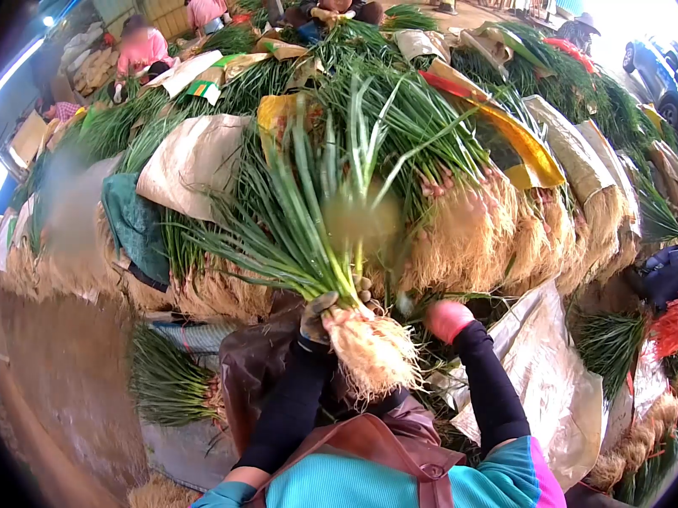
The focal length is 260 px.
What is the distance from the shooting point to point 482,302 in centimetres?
72.6

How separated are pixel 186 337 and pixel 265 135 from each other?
2.238 feet

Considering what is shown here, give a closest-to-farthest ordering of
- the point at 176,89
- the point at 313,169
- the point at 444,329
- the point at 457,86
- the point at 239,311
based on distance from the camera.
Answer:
the point at 444,329 → the point at 313,169 → the point at 457,86 → the point at 239,311 → the point at 176,89

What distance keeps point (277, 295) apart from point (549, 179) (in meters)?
0.694

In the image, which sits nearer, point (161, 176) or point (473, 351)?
point (473, 351)

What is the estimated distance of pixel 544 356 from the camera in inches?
23.39

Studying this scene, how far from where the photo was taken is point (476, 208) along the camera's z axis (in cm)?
43.2

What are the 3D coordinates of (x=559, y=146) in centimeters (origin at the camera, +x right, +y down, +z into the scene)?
(74.4, -36.2, 58.6)

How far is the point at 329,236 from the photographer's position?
0.402 meters

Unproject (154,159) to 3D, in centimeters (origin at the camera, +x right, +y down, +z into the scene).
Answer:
(-57.2, -28.5, 61.6)

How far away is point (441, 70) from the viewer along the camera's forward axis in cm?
58.3

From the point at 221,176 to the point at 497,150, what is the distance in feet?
2.257

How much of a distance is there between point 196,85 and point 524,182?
131.5 centimetres

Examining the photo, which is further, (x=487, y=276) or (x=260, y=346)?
(x=487, y=276)

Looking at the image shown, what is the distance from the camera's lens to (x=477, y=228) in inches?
17.40

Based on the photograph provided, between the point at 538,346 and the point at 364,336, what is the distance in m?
0.691

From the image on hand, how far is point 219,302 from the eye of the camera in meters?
0.597

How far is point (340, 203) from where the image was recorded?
42.9cm

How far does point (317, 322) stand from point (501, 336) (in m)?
0.574

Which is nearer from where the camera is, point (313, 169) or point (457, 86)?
point (313, 169)

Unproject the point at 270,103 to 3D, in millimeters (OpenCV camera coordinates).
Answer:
(-196, -421, 627)

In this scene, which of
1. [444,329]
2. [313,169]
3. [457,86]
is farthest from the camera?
[457,86]

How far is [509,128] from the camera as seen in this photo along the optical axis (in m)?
0.509
